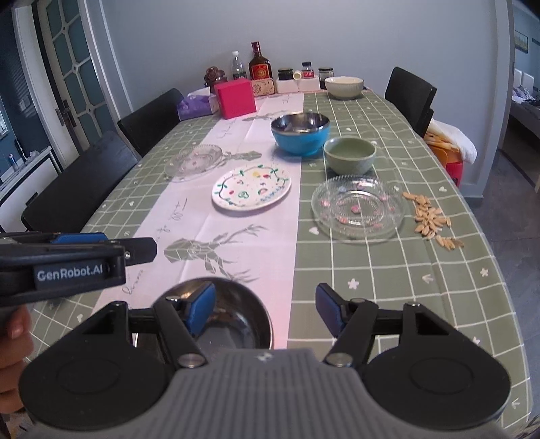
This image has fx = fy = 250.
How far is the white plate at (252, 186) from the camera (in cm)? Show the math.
Physical size ≈ 14.7 cm
Opposite edges: (212, 199), (288, 174)
Size in the image = √((288 − 212)² + (199 − 174)²) = 80 px
Depth = focal length × physical size / size in the image = 250 × 14.7 / 80 = 45.9 cm
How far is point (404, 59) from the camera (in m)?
0.839
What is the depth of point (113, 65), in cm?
98.7
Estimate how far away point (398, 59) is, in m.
0.845
